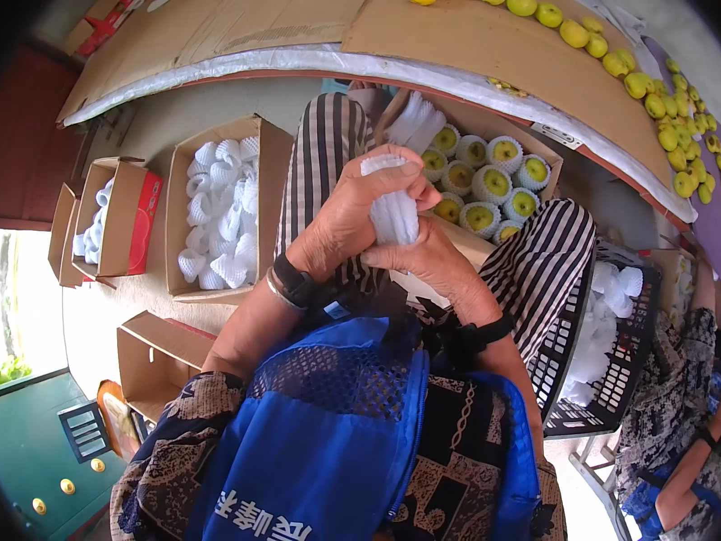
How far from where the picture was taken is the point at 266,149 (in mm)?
533

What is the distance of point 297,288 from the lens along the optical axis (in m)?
0.276

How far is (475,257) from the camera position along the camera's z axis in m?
0.512

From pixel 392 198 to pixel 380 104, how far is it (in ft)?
1.718

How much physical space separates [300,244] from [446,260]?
14.7 centimetres

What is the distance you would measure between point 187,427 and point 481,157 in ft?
2.307

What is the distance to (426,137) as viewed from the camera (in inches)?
21.12

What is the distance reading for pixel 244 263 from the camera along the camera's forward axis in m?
0.645

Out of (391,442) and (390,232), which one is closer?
(391,442)

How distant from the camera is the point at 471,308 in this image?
280 millimetres

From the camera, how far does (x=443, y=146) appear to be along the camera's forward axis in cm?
58.1

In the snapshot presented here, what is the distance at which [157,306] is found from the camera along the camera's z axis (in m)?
0.830

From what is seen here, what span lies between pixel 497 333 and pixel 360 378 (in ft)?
0.549

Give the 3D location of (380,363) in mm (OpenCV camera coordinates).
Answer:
(15, 70, 201)

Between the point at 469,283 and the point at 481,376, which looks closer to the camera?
the point at 481,376

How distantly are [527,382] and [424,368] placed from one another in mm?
172

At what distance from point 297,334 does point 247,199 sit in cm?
38.3

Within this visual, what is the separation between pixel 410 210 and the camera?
0.271m

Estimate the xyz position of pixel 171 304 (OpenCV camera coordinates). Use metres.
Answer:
(-0.686, 0.116, 0.829)

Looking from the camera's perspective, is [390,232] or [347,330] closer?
[347,330]

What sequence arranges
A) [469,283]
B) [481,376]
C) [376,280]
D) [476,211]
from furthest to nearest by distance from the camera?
1. [476,211]
2. [376,280]
3. [469,283]
4. [481,376]

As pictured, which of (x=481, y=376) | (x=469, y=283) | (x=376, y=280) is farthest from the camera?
(x=376, y=280)

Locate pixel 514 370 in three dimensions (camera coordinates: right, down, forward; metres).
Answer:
(0.168, 0.109, 0.255)
